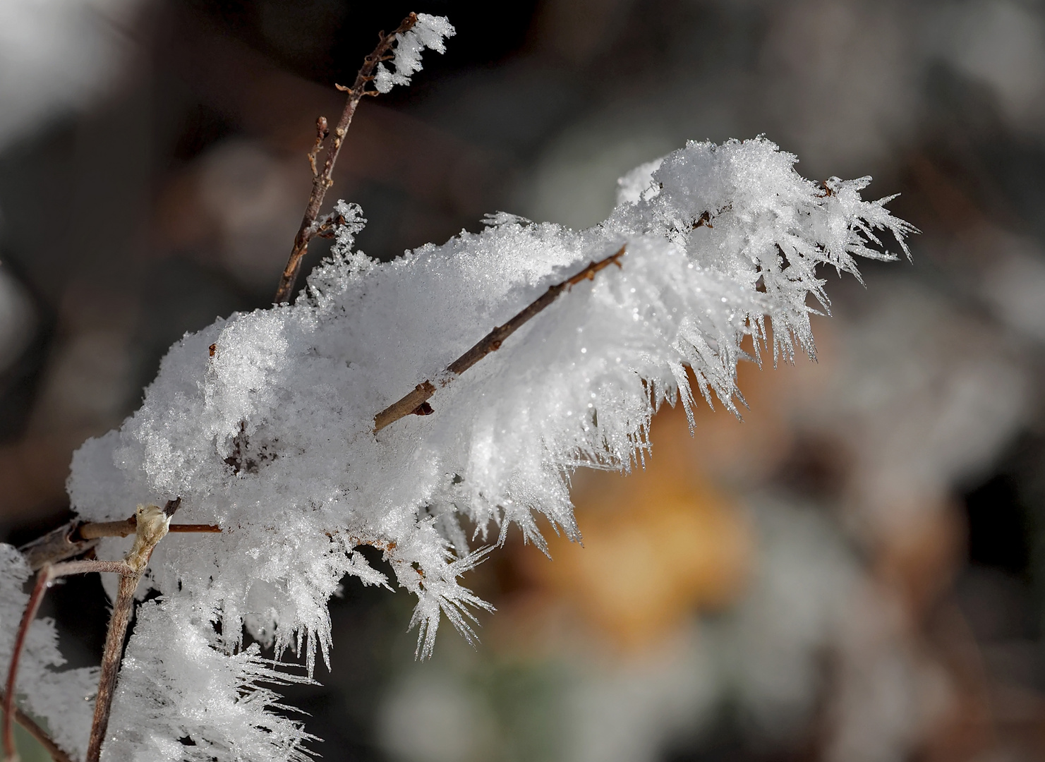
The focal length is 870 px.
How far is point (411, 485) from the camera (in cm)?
12.1
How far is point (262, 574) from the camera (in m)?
0.126
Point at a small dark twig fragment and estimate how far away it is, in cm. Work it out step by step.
Pixel: (331, 156)
Opposite edges: (275, 302), (411, 14)
Size in pixels = sqrt((411 - 275)**2 + (302 - 14)**2) = 318 px
Physical size ~ 5.0 cm
Depth = focal length * physical size / size in pixels = 870 * 5.0 / 318 = 13.7 cm
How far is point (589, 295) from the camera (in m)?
0.102
